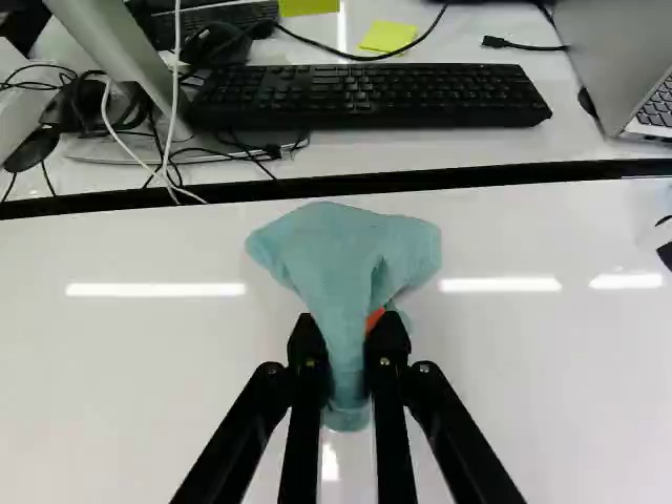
Between the surface at (173,355) and the surface at (526,408), which is further from where the shot was taken?
The surface at (173,355)
Compute the depth of the surface at (198,211) in camera coordinates. [centimeters]
29.2 cm
Now find how far the surface at (452,137) is from the surface at (545,131). [centimeters]
11.6 cm
Out of the surface at (548,54) and the surface at (452,137), which is closer in?
The surface at (452,137)
i need the depth for the surface at (545,131)
[centimeters]
30.8 cm
Distance of the surface at (183,390) from the lens in centimeters?
21.4 cm
